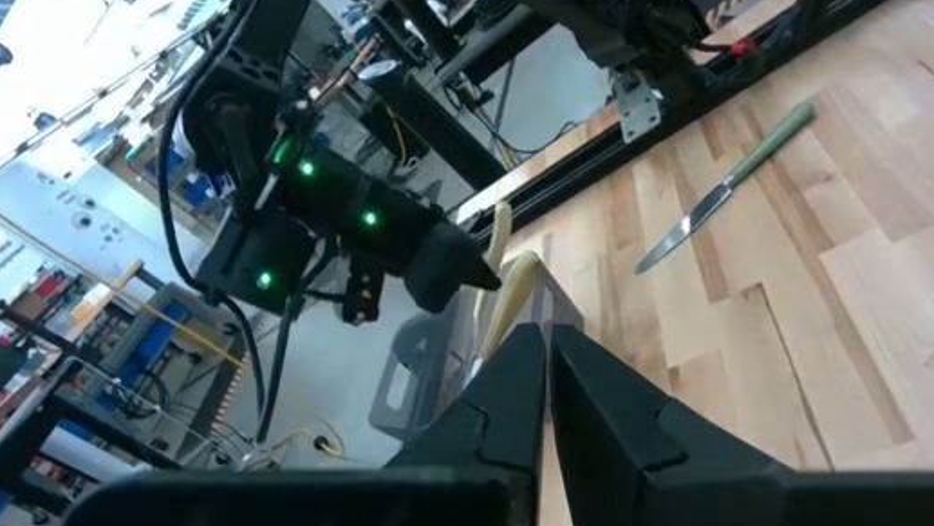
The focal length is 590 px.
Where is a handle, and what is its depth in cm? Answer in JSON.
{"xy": [803, 112], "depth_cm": 53.4}
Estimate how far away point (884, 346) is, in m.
0.35
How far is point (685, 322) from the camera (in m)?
0.47
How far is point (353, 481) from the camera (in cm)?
3.5
